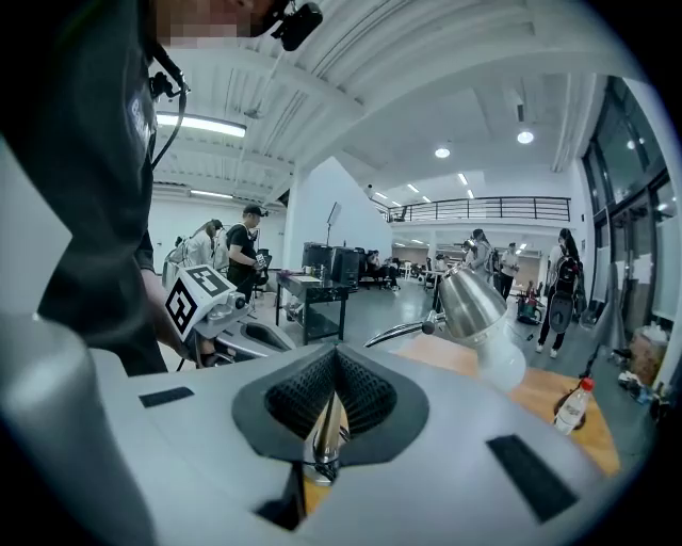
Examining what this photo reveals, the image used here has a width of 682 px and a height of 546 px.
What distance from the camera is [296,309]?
2.072m

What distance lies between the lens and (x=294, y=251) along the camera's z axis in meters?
2.814

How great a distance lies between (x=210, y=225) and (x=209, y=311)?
1697mm

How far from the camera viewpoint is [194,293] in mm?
151

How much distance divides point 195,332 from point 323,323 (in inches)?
73.40

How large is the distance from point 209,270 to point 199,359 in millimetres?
130

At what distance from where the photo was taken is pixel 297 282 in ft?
5.548

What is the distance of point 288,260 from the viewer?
9.082ft

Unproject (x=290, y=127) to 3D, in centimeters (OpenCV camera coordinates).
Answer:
(-66.5, -191.2, 170.7)

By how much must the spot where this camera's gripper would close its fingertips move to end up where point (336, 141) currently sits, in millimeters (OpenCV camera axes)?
(-37, -1665, 1613)

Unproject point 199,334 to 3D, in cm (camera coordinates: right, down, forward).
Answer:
(-16.9, 7.9, 15.0)

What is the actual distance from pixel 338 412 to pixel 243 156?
3.154 metres

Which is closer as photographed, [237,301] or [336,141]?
[237,301]

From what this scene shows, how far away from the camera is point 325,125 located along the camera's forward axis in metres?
1.671

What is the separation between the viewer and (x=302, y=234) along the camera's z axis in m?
2.870

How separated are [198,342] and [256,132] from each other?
9.141 feet

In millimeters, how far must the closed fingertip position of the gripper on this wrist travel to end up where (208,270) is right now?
221

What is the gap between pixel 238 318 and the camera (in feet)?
0.672

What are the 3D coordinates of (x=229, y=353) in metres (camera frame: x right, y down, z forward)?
(-0.130, 0.100, 0.155)

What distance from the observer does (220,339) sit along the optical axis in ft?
0.502

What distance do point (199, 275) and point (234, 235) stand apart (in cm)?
148.2
